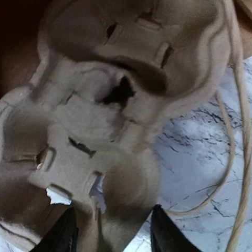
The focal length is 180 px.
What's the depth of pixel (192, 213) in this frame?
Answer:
0.120 m
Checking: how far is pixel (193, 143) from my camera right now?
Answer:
0.129 m
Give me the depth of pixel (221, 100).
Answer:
0.129 m
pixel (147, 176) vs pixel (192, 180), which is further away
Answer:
pixel (192, 180)
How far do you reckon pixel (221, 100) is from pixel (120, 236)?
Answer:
0.119 m
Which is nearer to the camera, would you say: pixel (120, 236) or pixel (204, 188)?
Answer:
pixel (120, 236)
